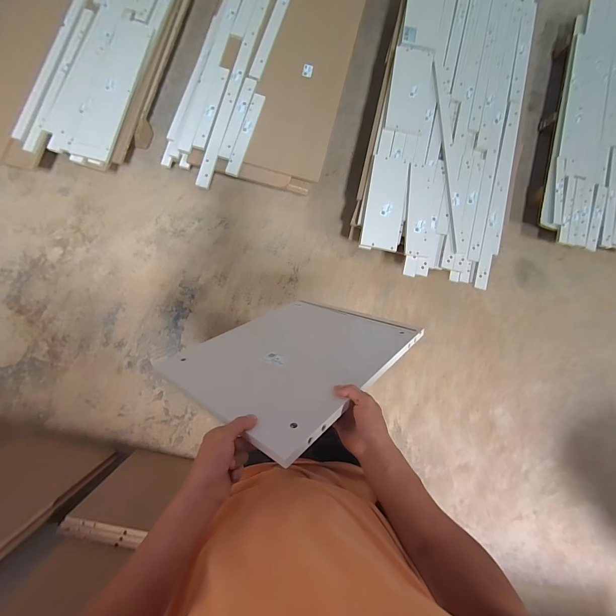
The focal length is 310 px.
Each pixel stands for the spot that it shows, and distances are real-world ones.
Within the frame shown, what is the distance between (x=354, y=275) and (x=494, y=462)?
1.075 metres

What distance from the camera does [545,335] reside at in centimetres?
153.9

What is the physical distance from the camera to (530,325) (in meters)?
1.543

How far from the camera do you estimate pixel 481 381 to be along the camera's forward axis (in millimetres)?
1467

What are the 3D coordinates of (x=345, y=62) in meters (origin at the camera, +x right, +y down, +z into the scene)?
(0.174, -1.142, 1.441)

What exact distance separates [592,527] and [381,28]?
268.0 cm

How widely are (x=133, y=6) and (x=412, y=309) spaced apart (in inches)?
71.02

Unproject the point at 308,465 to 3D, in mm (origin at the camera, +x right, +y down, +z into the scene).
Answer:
(0, 277, 545)

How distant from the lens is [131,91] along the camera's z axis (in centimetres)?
124.8

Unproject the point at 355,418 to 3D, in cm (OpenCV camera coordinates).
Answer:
(7.7, 18.0, 50.5)

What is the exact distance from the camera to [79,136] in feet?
4.093

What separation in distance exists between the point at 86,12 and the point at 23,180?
0.765 m

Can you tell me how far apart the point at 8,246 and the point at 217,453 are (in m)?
1.589

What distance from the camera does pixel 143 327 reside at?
1.403 meters

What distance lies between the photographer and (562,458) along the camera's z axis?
142.1cm

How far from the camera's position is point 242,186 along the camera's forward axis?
58.06 inches

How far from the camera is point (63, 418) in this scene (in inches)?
54.33

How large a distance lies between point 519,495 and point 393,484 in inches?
55.30
